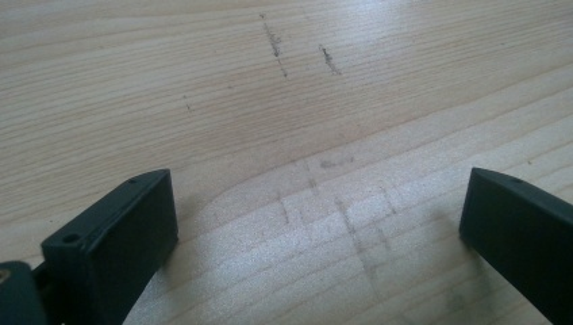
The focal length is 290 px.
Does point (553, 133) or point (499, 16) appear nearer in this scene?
point (553, 133)

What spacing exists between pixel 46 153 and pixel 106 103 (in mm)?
29

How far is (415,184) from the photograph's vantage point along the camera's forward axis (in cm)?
10.4

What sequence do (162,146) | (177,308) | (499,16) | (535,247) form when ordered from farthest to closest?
(499,16)
(162,146)
(177,308)
(535,247)

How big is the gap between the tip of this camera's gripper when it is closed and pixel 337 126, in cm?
2.4

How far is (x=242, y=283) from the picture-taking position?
0.090 m

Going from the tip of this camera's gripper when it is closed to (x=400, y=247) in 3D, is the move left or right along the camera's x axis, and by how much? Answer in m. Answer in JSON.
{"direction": "right", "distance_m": 0.027}

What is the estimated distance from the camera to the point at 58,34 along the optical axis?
0.139m

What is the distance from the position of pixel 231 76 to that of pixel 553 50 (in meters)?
0.145

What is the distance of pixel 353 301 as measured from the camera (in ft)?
0.289

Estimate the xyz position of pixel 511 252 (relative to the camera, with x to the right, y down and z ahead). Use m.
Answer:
(0.053, 0.021, 0.069)

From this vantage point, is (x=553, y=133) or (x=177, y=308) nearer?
(x=177, y=308)

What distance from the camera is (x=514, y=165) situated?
10.7 cm

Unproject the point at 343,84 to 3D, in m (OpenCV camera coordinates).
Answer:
(0.024, -0.033, 0.124)

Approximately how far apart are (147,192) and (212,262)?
34 millimetres

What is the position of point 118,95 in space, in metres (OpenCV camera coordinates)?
(-0.071, -0.028, 0.123)

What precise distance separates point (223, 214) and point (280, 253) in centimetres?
2.3

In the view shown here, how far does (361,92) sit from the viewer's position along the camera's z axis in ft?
0.401

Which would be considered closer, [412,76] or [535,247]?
[535,247]

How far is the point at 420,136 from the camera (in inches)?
4.45

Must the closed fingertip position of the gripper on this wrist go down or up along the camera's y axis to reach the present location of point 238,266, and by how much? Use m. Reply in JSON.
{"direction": "down", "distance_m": 0.025}

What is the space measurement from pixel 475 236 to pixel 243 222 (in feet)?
0.230

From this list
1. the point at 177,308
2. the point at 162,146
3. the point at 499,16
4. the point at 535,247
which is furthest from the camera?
the point at 499,16

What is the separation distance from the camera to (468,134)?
11.3 cm

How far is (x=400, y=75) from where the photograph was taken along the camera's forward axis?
126 mm

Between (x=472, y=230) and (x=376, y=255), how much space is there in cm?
2.9

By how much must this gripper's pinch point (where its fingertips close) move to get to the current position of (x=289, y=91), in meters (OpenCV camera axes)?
(-0.009, -0.037, 0.009)
